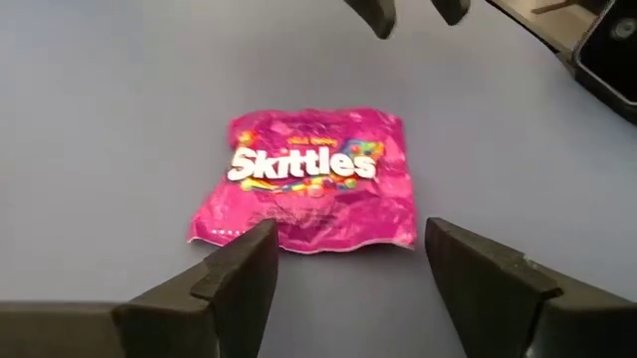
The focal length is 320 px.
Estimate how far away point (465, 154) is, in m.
0.135
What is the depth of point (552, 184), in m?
0.123
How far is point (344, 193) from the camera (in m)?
0.117
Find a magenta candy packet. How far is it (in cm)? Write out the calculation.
Position in the image: (317, 174)
Endpoints: (220, 183), (410, 179)
Apparent size = sqrt((410 - 220)**2 + (183 - 179)**2) = 190 px
True size ~ 7.2 cm
Depth = focal length * true size / apparent size = 320 * 7.2 / 190 = 12.1 cm
